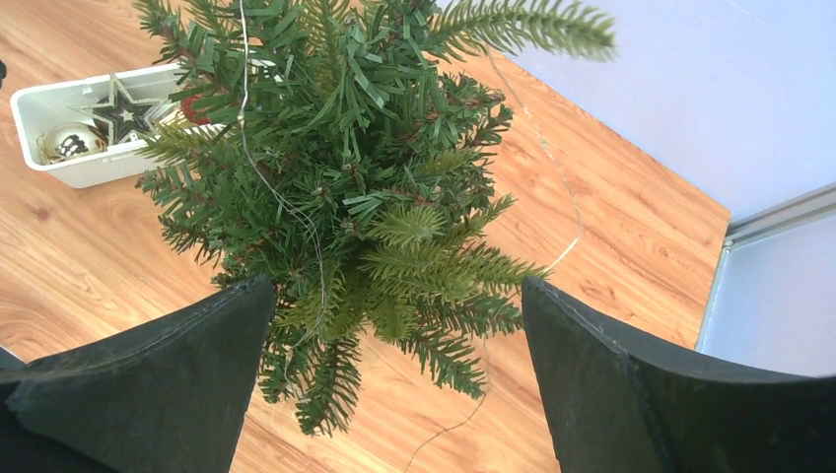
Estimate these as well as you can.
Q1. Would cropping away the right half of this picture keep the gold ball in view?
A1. yes

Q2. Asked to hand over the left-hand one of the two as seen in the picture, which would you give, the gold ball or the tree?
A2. the gold ball

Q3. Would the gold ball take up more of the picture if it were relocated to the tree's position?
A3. yes

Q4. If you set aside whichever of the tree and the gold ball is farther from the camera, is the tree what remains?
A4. yes

